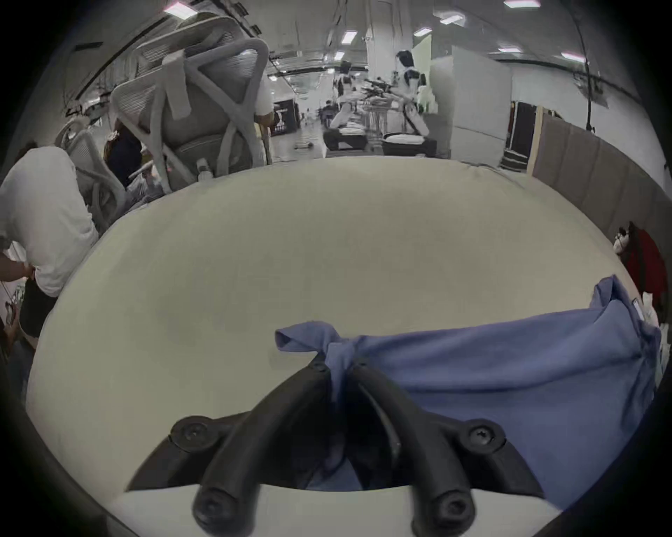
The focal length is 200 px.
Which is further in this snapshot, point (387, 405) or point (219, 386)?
point (219, 386)

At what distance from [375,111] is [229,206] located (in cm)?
334.1

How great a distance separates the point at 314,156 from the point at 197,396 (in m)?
3.065

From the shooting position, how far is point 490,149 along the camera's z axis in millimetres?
1979

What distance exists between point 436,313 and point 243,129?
797 mm

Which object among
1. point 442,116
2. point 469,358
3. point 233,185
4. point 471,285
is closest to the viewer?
point 469,358

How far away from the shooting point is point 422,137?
79.49 inches

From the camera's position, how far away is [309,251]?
223mm

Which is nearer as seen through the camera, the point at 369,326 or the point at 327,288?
the point at 369,326

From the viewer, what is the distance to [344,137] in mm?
2665

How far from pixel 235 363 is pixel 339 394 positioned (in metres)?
0.089

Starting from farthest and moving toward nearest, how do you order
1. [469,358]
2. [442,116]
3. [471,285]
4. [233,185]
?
1. [442,116]
2. [233,185]
3. [471,285]
4. [469,358]

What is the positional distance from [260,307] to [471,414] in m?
0.184

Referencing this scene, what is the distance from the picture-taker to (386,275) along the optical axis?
0.188 m

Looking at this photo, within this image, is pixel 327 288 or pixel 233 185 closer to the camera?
pixel 327 288

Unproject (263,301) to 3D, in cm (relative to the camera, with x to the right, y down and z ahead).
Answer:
(-6.7, 3.0, 17.3)

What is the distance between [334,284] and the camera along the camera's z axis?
7.26 inches

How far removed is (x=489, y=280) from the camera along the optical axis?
0.173m

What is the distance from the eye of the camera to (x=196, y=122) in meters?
0.412

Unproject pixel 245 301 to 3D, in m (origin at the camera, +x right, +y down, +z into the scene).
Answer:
(-0.086, 0.031, 0.174)

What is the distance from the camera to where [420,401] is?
9.8 cm

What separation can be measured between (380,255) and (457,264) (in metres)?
0.088

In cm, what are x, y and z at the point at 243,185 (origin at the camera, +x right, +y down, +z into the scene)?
(-23.4, -21.0, 43.8)
